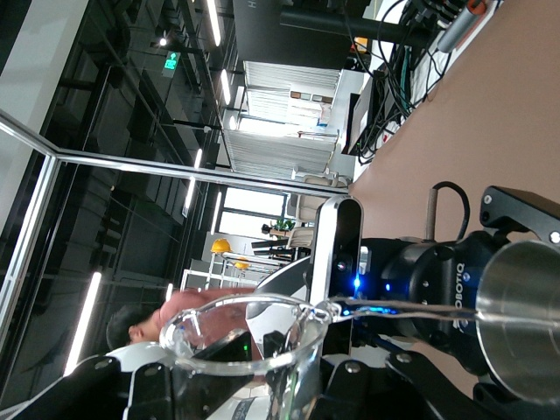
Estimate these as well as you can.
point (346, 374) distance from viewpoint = 11cm
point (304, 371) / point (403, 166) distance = 71cm
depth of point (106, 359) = 10cm
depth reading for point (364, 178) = 108cm
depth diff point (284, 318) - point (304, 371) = 3cm
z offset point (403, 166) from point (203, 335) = 62cm
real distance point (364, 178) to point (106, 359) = 104cm
